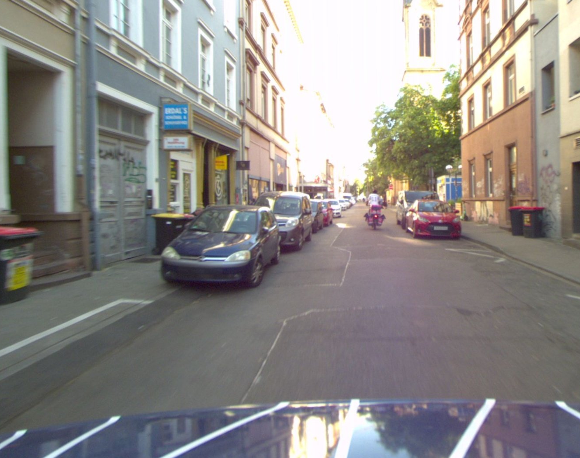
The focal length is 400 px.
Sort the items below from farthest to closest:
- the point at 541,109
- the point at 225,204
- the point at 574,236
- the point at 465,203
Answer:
the point at 465,203, the point at 225,204, the point at 541,109, the point at 574,236

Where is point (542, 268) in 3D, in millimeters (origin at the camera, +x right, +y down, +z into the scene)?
(5914, 930, 8566)

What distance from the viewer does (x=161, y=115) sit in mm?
11386

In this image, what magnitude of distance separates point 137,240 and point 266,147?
44.1ft

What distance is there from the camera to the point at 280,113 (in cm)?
2761

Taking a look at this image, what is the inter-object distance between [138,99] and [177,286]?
5784 millimetres

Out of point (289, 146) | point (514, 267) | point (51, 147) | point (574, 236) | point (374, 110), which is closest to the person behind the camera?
point (51, 147)

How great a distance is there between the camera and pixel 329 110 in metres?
65.1

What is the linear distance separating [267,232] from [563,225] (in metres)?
9.05

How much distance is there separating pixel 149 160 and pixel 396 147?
25752 mm

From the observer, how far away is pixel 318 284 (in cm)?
787

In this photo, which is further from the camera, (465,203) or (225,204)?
(465,203)

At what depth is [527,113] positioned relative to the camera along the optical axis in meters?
13.2

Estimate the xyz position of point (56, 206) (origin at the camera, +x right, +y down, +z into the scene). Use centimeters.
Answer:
(-419, -46, 822)

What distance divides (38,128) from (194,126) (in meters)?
5.94

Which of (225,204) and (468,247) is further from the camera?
(225,204)

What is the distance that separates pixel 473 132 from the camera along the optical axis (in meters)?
20.4

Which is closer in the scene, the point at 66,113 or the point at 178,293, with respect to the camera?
the point at 178,293

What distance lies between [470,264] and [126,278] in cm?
773

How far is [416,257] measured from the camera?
1040 cm

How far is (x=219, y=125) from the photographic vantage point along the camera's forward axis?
1604 centimetres

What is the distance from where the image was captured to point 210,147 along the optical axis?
1523cm

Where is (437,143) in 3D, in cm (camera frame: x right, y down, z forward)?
(1300, -746, 3284)
